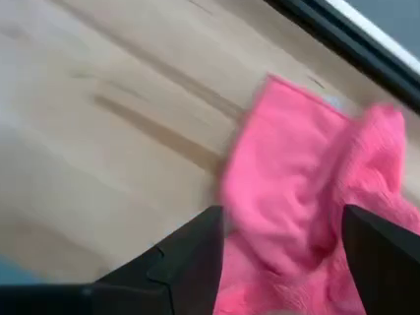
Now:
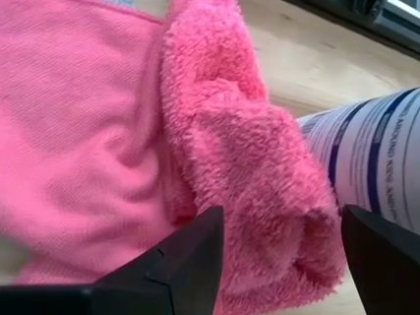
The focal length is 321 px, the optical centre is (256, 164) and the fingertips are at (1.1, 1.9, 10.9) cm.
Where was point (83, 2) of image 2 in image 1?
[314, 100]
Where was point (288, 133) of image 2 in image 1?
[417, 225]
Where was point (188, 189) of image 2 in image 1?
[331, 232]
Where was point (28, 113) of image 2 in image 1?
[264, 154]
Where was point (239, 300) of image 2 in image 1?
[343, 314]
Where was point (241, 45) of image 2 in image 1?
[398, 155]
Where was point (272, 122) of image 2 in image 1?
[406, 212]
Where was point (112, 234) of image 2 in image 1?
[279, 239]
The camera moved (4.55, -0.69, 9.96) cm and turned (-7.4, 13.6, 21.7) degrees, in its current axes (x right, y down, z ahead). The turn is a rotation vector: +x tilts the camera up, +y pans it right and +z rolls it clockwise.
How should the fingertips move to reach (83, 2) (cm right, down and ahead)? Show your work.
In image 1: (314, 100)
Lens distortion: small
Corrected for the turn = (314, 100) rotated by (7.4, -13.6, -21.7) degrees = (203, 54)
Disparity in x = 203 − 83 = 120 px
Pixels from centre = 203 − 256 = -53 px
Depth = (focal length × move right − pixels from centre × move ahead) ÷ disparity = (321 × 4.55 − (-53) × 9.96) ÷ 120 = (1460.55 − (-527.88)) ÷ 120 = 1988.43 ÷ 120 = 16.6 cm
Right of the camera ≈ -9.1 cm
Down from the camera ≈ -8.5 cm
Offset = (right, down, depth) − fingertips = (-9.1, -8.5, 16.6) − (1.1, 1.9, 10.9) = (-10.2, -10.4, 5.7) cm
Between the fingers? no
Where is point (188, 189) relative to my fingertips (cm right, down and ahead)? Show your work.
In image 1: (331, 232)
Lens distortion: small
Corrected for the turn = (331, 232) rotated by (7.4, -13.6, -21.7) degrees = (266, 172)
Disparity in x = 266 − 188 = 78 px
Pixels from centre = 266 − 256 = 10 px
Depth = (focal length × move right − pixels from centre × move ahead) ÷ disparity = (321 × 4.55 − 10 × 9.96) ÷ 78 = (1460.55 − 99.6) ÷ 78 = 1360.95 ÷ 78 = 17.4 cm
Right of the camera = (x − centre x) × depth ÷ focal length = (188 − 256) × 17.4 ÷ 321 = -3.7 cm
Down from the camera = (y − centre y) × depth ÷ focal length = (189 − 164) × 17.4 ÷ 321 = 1.4 cm
Offset = (right, down, depth) − fingertips = (-3.7, 1.4, 17.4) − (1.1, 1.9, 10.9) = (-4.8, -0.5, 6.5) cm
Between the fingers? no
